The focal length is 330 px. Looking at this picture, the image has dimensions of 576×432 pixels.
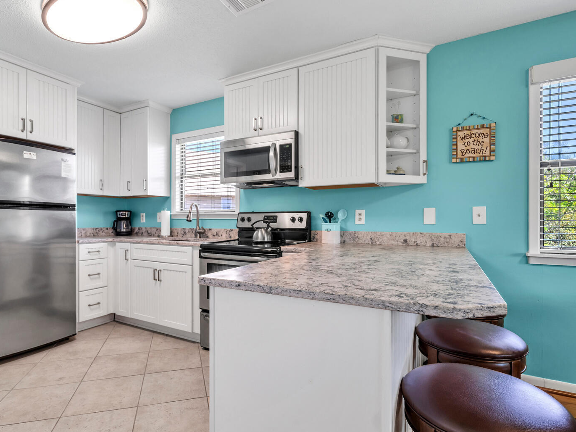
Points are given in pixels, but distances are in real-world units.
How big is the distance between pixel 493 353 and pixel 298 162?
75.9 inches

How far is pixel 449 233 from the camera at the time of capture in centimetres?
246

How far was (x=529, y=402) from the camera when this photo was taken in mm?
778

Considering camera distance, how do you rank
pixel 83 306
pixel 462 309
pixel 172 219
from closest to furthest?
pixel 462 309, pixel 83 306, pixel 172 219

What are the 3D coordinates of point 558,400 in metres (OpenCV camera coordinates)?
(1.71, 1.17, 2.11)

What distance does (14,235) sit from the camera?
246 cm

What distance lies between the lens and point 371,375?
0.86 meters

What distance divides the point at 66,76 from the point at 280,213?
231 cm

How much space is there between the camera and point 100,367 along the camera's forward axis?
2373mm

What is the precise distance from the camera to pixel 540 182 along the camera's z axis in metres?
2.22

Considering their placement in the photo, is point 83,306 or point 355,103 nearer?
point 355,103

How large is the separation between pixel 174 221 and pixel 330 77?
2398 mm

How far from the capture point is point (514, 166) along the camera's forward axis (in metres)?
2.29

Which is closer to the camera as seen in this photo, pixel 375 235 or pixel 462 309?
pixel 462 309

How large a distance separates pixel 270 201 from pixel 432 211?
1444 millimetres

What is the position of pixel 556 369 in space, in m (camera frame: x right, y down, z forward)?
(1.71, 0.98, 2.14)

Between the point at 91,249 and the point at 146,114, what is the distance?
1.58 metres

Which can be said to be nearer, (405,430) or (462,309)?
(462,309)

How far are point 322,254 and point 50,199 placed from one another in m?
2.40

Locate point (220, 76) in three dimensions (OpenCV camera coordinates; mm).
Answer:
(-625, -1284, 3053)

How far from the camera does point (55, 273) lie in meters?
2.73

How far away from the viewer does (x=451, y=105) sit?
8.14 feet

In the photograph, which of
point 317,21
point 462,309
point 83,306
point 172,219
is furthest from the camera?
point 172,219
